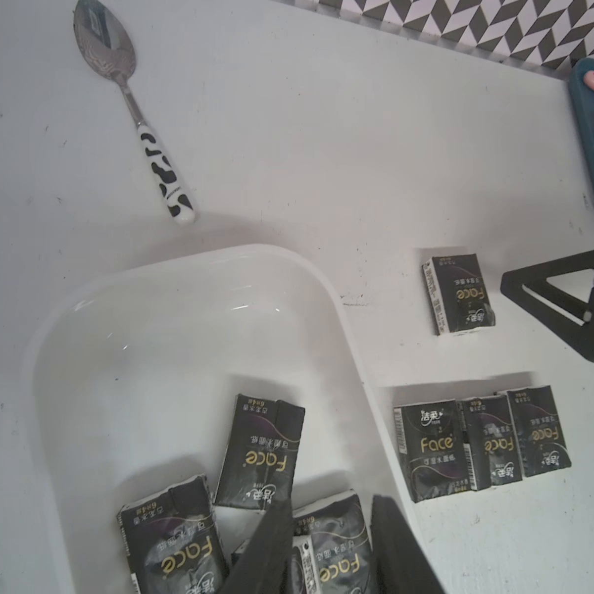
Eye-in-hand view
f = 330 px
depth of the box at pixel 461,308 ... 28.9 cm
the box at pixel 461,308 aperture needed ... 5.1 cm
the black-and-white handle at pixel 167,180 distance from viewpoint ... 25.9 cm
